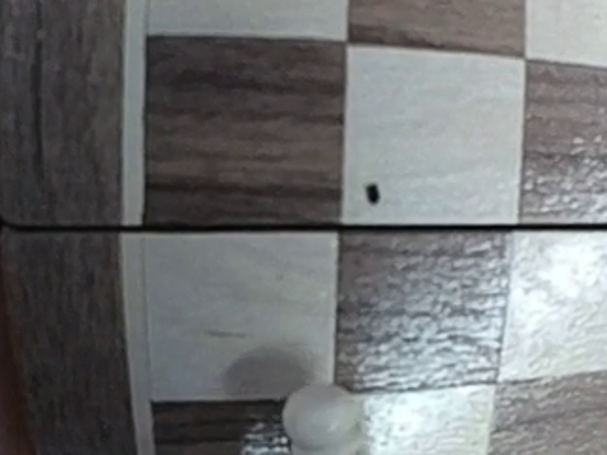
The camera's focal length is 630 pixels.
What's the range from the camera to the spot at (485, 46)?
Approx. 98 mm.

How long would a straight line from the spot at (346, 235) to the spot at (395, 108) be?
Approx. 22 mm.

Find the depth of the spot at (395, 108).
Approx. 98 mm.

depth from camera for the spot at (448, 307)
Approx. 105 mm.

What's the distance from my viewpoint to the spot at (307, 307)?
Approx. 102 mm.

Where along the depth axis is the spot at (335, 181), counting from the camera?
Approx. 99 mm.

Estimate how far from the lens the spot at (121, 51) is.
Approx. 91 mm.

